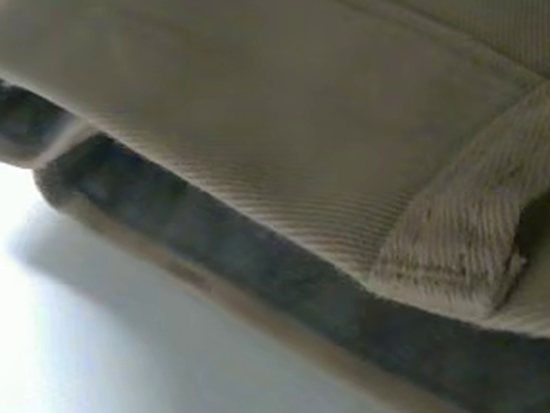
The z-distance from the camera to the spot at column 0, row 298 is 6.9 inches.
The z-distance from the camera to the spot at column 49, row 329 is 6.3 inches.
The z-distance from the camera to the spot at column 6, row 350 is 6.3 inches.
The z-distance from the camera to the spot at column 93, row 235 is 7.1 inches.
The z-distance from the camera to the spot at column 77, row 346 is 6.0 inches.
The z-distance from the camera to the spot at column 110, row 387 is 5.5 inches.
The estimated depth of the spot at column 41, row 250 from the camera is 7.3 inches.
